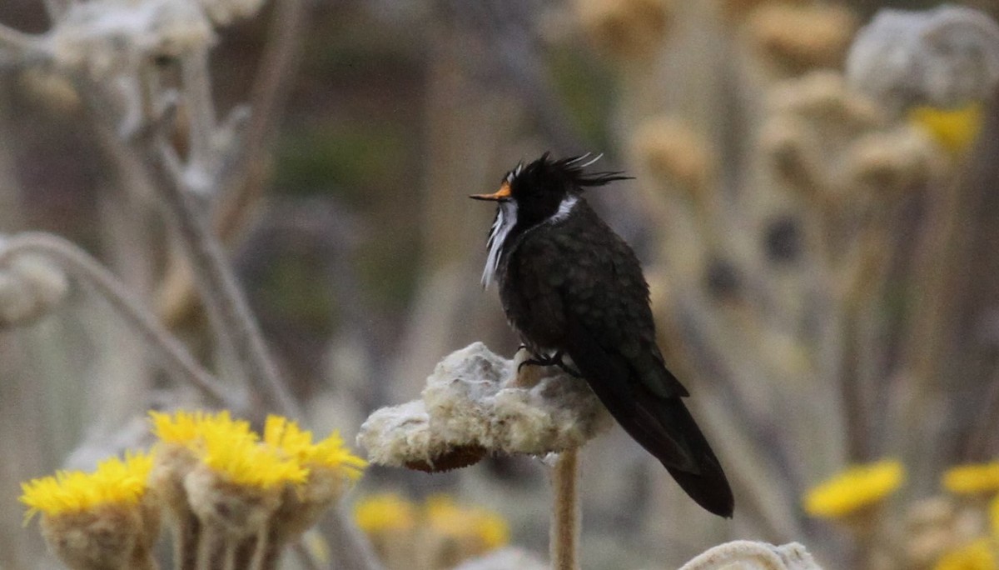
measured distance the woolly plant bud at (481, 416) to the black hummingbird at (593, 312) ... 7cm.
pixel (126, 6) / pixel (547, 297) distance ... 19cm.
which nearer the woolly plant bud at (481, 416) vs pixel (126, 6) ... The woolly plant bud at (481, 416).
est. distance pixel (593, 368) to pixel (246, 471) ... 9cm.
